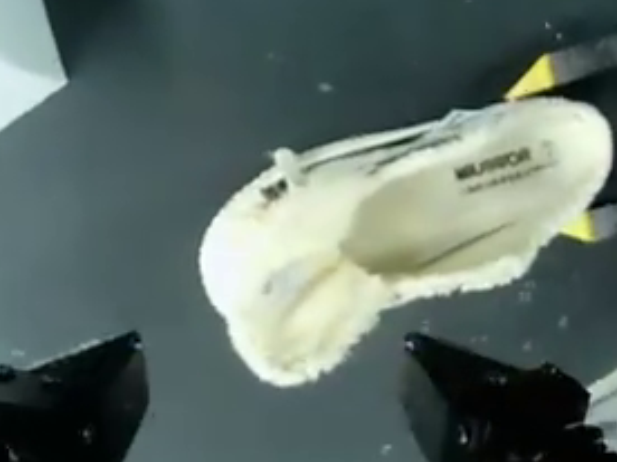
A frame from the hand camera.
Quick one: point <508, 16> nearer the lens than point <65, 338>? Answer: yes
Tell me if point <106, 277> is nearer to the camera than 24cm. Answer: no
i need the depth for point <365, 92>
A rough figure will do. Answer: 30cm
Next, the distance between point <50, 32> and point <365, 92>. A rough figure will do. Answer: 25cm
Guess how far point <133, 72> is from the lens. A rough figure will do. Answer: 31cm
